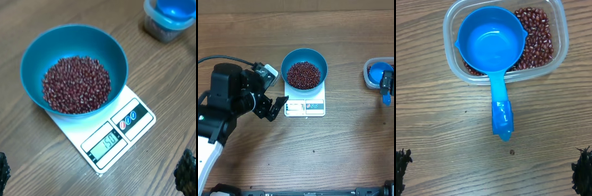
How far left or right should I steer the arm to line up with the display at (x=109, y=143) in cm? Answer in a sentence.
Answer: My estimate is 2.3 cm right.
